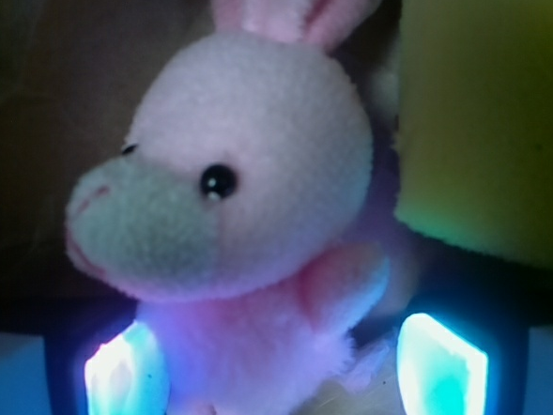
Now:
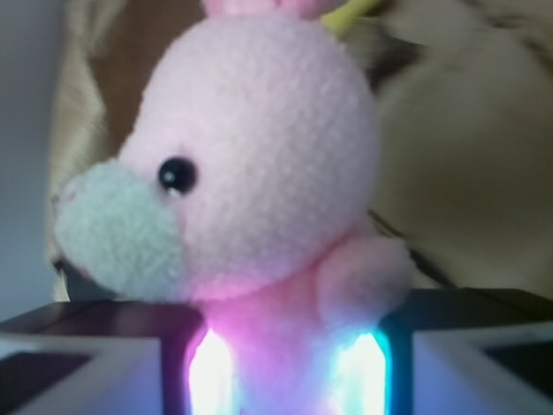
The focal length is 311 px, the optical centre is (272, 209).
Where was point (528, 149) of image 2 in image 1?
out of view
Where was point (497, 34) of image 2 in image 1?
out of view
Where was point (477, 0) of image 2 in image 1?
out of view
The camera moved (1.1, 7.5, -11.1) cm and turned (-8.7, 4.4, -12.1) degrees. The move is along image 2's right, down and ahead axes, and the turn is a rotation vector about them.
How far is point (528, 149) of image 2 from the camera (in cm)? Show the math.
Match in image 1: out of view, so can't triangulate
Depth by eye ≈ 12.8 cm
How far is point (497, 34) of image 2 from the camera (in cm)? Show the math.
Match in image 1: out of view, so can't triangulate
Depth by eye ≈ 12.3 cm
